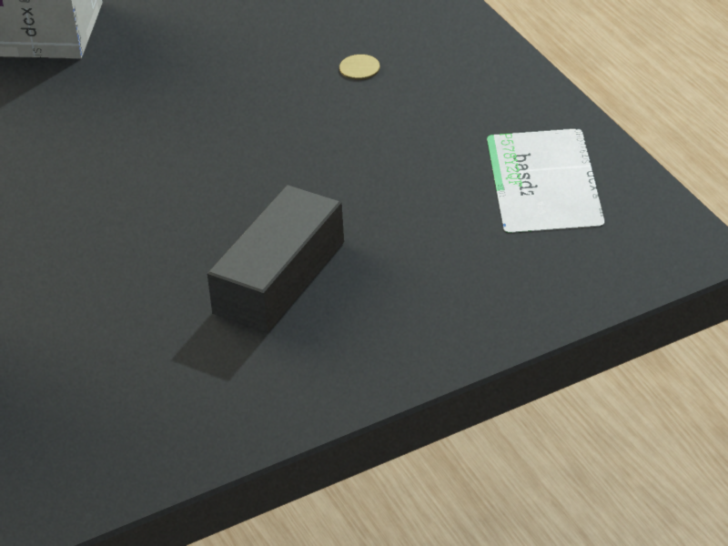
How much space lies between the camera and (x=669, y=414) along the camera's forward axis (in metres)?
1.983

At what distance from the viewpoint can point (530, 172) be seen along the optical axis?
1062 mm

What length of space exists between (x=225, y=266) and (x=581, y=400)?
1085 millimetres

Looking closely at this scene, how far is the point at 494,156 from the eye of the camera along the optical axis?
42.29 inches

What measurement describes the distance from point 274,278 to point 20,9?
0.292 meters

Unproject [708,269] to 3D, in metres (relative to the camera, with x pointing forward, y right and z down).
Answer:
(0.996, 0.179, -0.002)

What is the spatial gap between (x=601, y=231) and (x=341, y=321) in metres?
0.153

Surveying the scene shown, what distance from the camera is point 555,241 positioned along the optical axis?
101.8cm

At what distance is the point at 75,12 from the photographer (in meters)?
1.145

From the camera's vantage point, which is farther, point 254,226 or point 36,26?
point 36,26

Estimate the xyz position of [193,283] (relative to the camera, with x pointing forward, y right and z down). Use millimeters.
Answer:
(1005, -89, 5)

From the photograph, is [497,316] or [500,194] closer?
[497,316]

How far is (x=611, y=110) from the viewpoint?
2381 mm

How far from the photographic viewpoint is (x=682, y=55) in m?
2.463

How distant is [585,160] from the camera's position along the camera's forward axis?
1.068 metres

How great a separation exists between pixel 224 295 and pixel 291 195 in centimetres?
7.3

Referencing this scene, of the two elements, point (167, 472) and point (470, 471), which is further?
point (470, 471)
